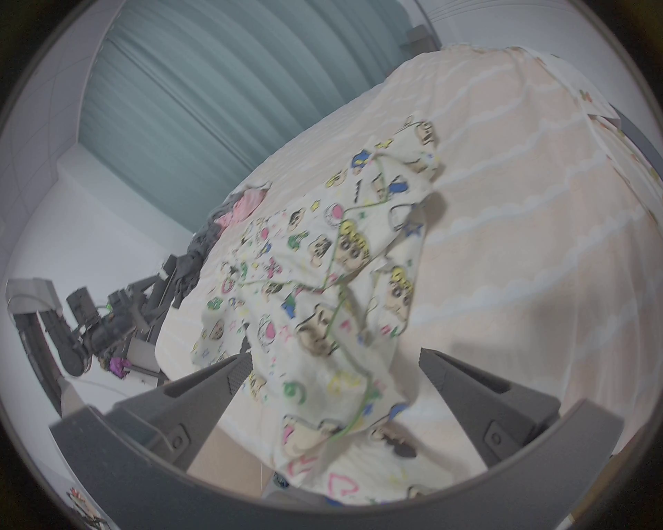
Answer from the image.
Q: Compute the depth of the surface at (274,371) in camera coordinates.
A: 19.4 centimeters.
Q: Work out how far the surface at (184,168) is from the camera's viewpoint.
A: 139.2 centimeters.
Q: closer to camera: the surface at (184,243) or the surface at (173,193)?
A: The surface at (173,193).
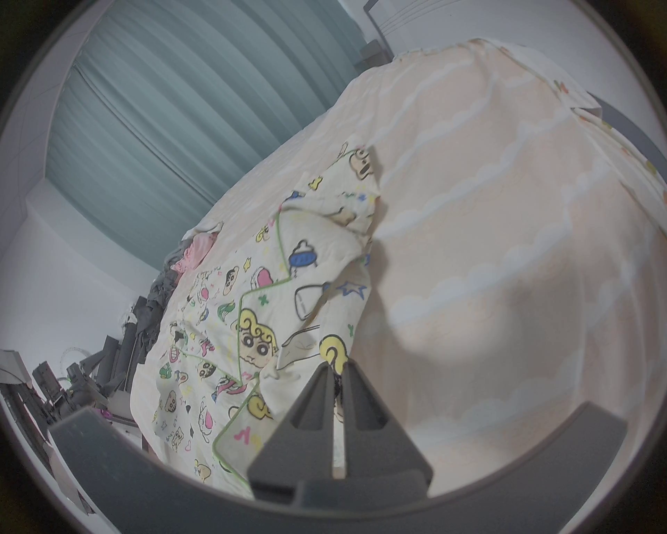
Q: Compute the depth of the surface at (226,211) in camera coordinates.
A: 72.5 centimeters.
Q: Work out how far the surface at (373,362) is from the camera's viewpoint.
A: 10.8 centimeters.
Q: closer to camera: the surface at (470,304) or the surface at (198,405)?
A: The surface at (470,304).
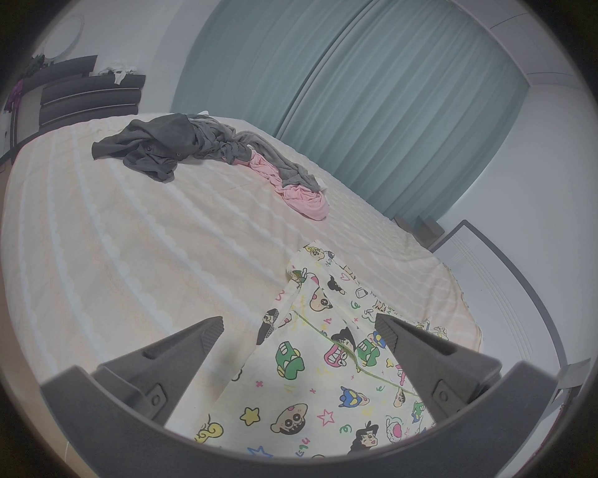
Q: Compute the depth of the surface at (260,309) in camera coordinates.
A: 20.8 centimeters.
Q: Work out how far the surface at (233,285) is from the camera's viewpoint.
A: 21.3 centimeters.
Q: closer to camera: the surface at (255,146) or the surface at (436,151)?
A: The surface at (255,146).
